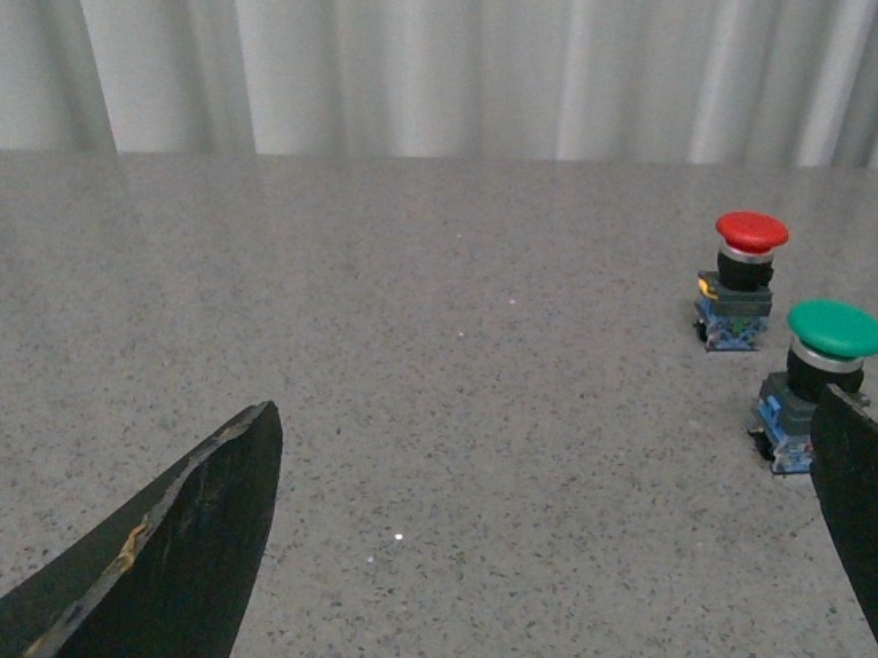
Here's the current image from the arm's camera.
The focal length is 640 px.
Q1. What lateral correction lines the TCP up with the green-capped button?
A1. right by 14.7 centimeters

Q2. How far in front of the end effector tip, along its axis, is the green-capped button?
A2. 14.8 centimeters

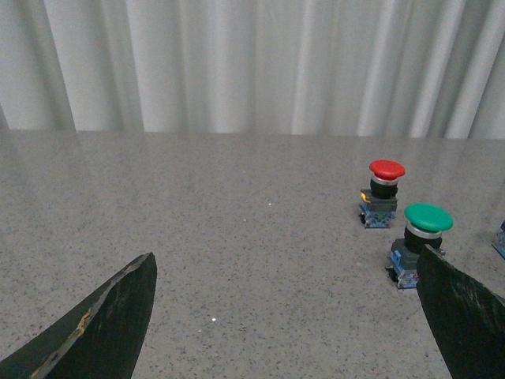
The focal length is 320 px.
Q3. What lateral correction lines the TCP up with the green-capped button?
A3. right by 14.3 centimeters

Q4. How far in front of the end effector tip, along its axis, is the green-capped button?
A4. 15.1 centimeters

